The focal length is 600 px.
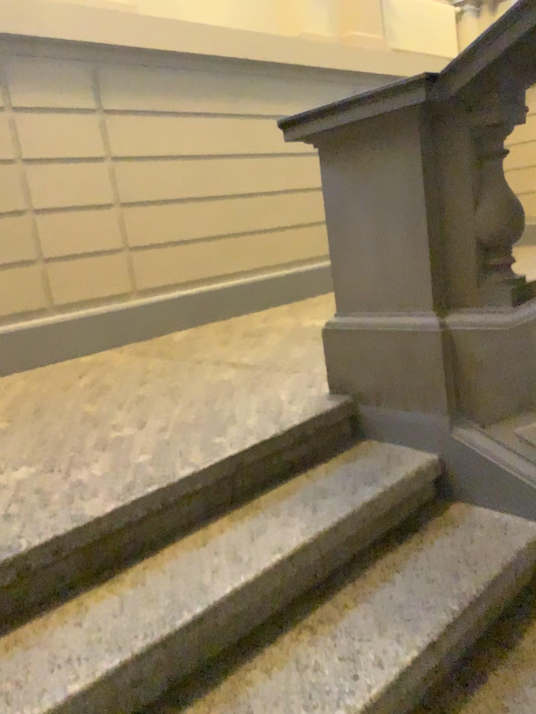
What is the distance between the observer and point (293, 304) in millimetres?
4852

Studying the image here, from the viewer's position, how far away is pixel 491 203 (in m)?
1.75

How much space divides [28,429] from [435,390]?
1536mm

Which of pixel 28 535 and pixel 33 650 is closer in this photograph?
pixel 33 650

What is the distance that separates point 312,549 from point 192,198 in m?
3.48

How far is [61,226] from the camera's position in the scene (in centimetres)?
384

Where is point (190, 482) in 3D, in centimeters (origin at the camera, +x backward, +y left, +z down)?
(-168, 22, 37)

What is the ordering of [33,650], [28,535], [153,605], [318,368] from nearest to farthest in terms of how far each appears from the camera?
[33,650], [153,605], [28,535], [318,368]

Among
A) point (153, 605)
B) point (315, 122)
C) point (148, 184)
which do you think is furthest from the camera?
point (148, 184)

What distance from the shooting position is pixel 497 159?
1721mm

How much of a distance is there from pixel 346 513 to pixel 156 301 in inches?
115

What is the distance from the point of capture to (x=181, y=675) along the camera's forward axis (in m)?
1.29

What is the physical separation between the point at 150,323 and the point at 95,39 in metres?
1.87

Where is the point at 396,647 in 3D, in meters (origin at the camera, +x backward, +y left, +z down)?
(-1.30, -0.28, 0.65)

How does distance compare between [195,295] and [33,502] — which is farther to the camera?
[195,295]

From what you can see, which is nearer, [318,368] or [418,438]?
[418,438]

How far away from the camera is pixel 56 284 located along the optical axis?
3.83m

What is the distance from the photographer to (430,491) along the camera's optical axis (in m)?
1.91

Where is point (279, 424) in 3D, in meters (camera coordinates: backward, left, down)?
(-1.98, -0.04, 0.25)

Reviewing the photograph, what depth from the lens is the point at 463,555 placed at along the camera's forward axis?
160cm

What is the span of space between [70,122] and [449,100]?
9.44 feet

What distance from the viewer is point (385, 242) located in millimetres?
1947

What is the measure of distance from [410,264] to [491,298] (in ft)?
0.87
